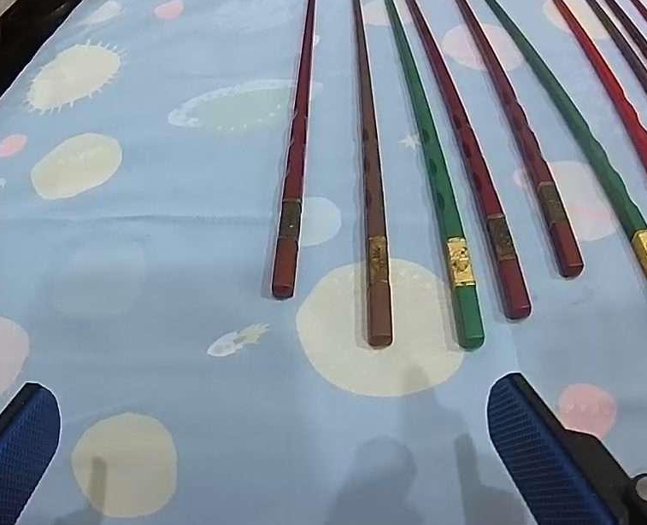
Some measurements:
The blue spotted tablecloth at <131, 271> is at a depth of 19.0 cm.
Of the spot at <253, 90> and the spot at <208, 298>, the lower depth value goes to the spot at <208, 298>.
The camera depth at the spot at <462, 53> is 25.5 cm.
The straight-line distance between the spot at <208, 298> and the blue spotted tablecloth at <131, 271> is 3.5 cm.
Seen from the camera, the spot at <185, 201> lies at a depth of 20.9 cm.
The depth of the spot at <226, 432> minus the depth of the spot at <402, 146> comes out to -6.6 cm.
